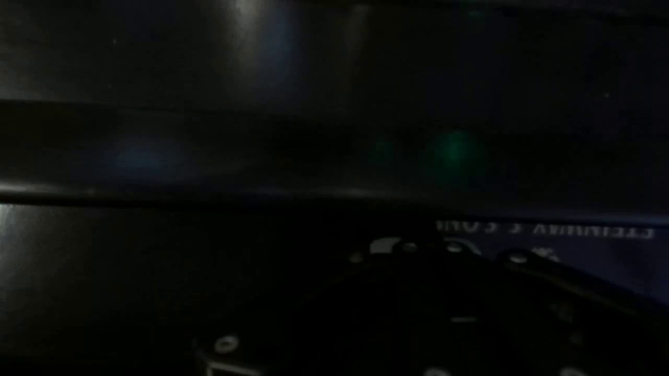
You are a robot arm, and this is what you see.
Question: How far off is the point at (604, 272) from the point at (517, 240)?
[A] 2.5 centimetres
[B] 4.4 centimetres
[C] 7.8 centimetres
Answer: [B] 4.4 centimetres

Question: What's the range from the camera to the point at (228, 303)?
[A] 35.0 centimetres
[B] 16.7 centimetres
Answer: [B] 16.7 centimetres

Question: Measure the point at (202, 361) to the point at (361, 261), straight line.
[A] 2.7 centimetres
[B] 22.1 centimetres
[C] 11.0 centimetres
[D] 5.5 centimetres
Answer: [D] 5.5 centimetres

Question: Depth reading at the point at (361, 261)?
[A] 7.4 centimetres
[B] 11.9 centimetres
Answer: [B] 11.9 centimetres

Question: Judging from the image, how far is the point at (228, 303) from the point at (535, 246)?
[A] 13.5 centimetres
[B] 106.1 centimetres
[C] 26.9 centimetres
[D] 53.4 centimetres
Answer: [A] 13.5 centimetres

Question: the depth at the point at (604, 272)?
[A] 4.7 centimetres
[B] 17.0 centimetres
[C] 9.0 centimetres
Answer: [B] 17.0 centimetres

